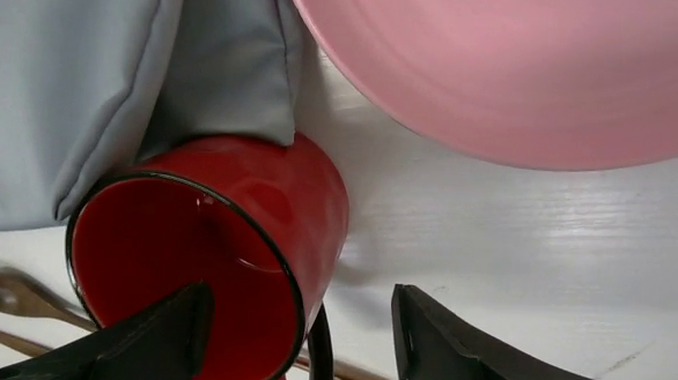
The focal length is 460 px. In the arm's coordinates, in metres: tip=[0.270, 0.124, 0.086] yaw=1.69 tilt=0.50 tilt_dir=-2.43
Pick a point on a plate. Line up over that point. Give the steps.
Plate: pixel (493, 54)
Where the gripper would land: (306, 284)
Offset right in the image ≈ 0.051 m
Offset up in the image ≈ 0.069 m
Image right, in the arm's axes = (cos(yaw), sin(yaw)) = (cos(1.69), sin(1.69)) = (-0.119, 0.993)
Image up, in the arm's axes = (-sin(yaw), cos(yaw)) = (-0.993, -0.119)
Move = offset right × image right + offset up × image up = 0.051 × (-0.119, 0.993) + 0.069 × (-0.993, -0.119) = (-0.075, 0.042) m
New position = tip + move = (0.270, 0.124) + (-0.075, 0.042) = (0.195, 0.166) m
Length of the move = √((-0.075)² + 0.042²) = 0.086 m
Lined up to begin with (within 0.02 m)? 0.086 ≥ 0.02, so no
